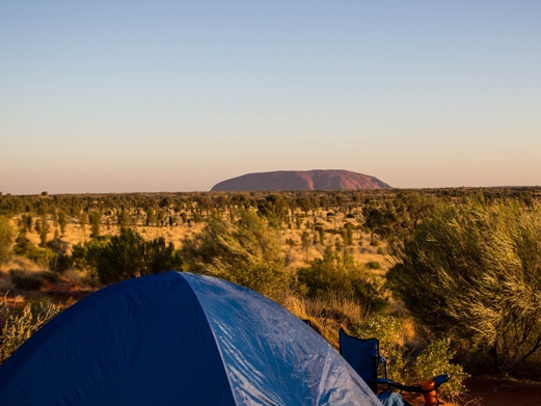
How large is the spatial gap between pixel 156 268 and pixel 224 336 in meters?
13.9

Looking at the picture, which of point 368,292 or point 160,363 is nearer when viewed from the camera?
point 160,363

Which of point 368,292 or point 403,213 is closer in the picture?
point 368,292

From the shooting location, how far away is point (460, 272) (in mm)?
10339

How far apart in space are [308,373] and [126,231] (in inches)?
590

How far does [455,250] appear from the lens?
34.0 ft

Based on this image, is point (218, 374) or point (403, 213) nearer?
point (218, 374)

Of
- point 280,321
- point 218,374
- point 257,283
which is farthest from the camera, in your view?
point 257,283

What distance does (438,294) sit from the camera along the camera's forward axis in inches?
408

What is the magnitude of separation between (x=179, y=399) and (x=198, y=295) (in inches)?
34.3

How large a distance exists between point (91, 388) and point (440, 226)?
778cm

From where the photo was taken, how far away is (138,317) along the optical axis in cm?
490

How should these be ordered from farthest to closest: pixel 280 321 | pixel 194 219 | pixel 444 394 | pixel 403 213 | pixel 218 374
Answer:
pixel 194 219, pixel 403 213, pixel 444 394, pixel 280 321, pixel 218 374

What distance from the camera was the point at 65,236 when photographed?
3884 centimetres

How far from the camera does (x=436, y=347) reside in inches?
310

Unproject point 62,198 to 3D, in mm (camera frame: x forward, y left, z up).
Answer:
(81302, 28562, 598)

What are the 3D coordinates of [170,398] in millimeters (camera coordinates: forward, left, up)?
(4404, 747, -1476)

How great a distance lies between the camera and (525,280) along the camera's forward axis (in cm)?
1007

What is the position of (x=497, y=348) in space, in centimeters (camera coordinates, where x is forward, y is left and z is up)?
(1082, -444, -284)

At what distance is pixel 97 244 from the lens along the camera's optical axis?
23.4m

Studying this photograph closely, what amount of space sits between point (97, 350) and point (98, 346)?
1.4 inches

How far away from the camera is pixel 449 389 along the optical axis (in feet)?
25.4

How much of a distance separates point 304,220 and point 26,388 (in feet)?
156
